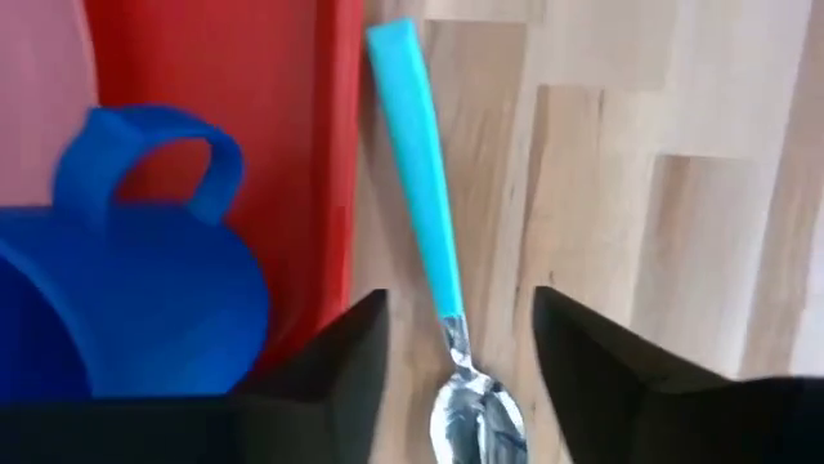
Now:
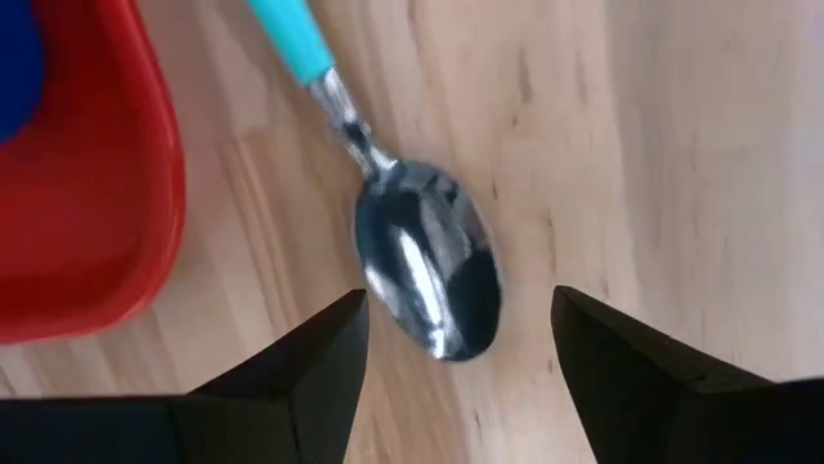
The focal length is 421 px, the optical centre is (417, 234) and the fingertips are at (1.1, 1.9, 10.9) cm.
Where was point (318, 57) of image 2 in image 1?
[455, 306]
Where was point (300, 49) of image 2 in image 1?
[444, 294]
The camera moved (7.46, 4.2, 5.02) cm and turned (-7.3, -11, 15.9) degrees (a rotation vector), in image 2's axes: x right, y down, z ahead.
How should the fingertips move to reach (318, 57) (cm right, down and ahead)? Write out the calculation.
In image 1: (455, 306)
Lens distortion: small
Without the rotation = (455, 306) rotated by (7.3, 11, -15.9) degrees = (549, 229)
Shift in x = 549 - 318 = 231 px
Pixels from centre = 549 - 417 = 132 px
Depth = (focal length * move right - pixels from centre * move ahead) / shift = (421 * 7.46 - 132 * 5.02) / 231 = (3140.66 - 662.64) / 231 = 2478.02 / 231 = 10.7 cm
Right of the camera = (x - centre x) * depth / focal length = (318 - 417) * 10.7 / 421 = -2.5 cm
Down from the camera = (y - centre y) * depth / focal length = (57 - 234) * 10.7 / 421 = -4.5 cm
Offset = (right, down, depth) - fingertips = (-2.5, -4.5, 10.7) - (1.1, 1.9, 10.9) = (-3.6, -6.4, -0.2) cm
If I closed now, would that point be between the fingertips? no
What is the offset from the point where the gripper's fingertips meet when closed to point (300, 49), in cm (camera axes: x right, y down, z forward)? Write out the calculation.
In image 1: (444, 294)
Lens distortion: small
Without the rotation = (444, 294) rotated by (7.3, 11, -15.9) degrees = (534, 220)
Shift in x = 534 - 300 = 234 px
Pixels from centre = 534 - 417 = 117 px
Depth = (focal length * move right - pixels from centre * move ahead) / shift = (421 * 7.46 - 117 * 5.02) / 234 = (3140.66 - 587.34) / 234 = 2553.32 / 234 = 10.9 cm
Right of the camera = (x - centre x) * depth / focal length = (300 - 417) * 10.9 / 421 = -3.0 cm
Down from the camera = (y - centre y) * depth / focal length = (49 - 234) * 10.9 / 421 = -4.8 cm
Offset = (right, down, depth) - fingertips = (-3.0, -4.8, 10.9) - (1.1, 1.9, 10.9) = (-4.1, -6.7, 0.0) cm
If I closed now, would that point be between the fingertips? no
